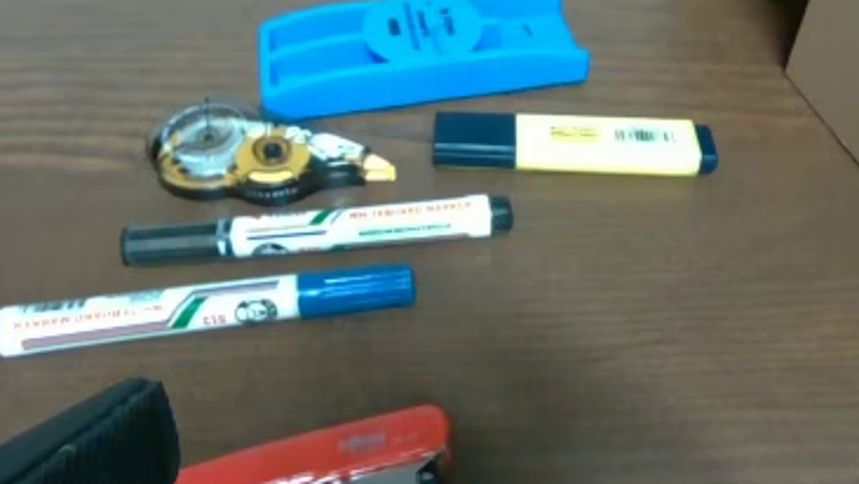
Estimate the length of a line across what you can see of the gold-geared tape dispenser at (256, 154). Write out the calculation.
Actual size: about 9.8 cm
Edge pixels: (146, 146), (387, 164)
Size in the image = sqrt((387 - 146)^2 + (164 - 146)^2) = 242 px
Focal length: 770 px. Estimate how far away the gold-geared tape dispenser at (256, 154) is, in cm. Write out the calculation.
Depth = focal length * actual size / size in the image = 770 * 9.8 / 242 = 31.2 cm
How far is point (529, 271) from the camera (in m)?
0.280
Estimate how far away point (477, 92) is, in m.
0.345
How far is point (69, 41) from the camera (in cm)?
36.4
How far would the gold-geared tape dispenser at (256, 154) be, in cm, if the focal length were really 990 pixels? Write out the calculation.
Depth = focal length * actual size / size in the image = 990 * 9.8 / 242 = 40.1 cm
